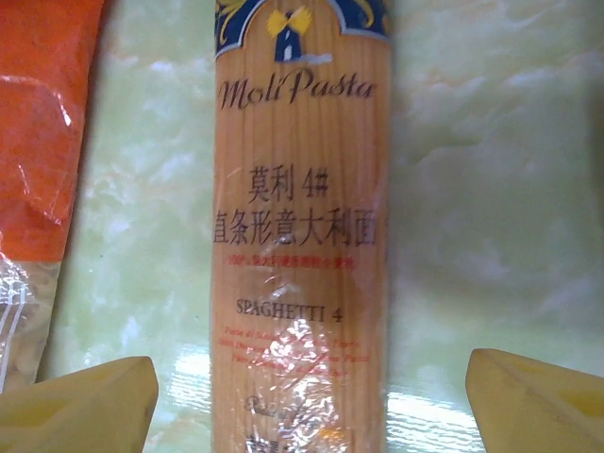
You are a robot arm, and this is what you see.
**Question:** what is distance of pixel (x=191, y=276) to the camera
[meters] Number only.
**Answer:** 0.19

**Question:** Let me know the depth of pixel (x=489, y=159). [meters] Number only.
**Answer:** 0.15

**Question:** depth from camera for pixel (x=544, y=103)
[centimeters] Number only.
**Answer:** 15

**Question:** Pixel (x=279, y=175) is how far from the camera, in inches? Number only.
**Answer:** 6

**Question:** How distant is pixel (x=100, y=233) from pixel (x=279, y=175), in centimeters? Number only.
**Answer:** 12

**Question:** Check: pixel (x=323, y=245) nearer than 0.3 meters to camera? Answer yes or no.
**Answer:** Yes

